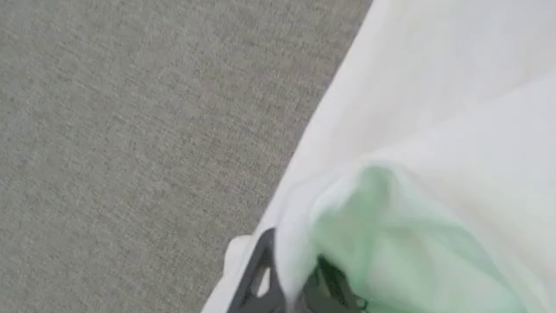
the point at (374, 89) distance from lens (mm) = 126
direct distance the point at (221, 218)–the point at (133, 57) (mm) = 71
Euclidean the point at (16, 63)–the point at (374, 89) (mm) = 152
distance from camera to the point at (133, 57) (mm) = 163
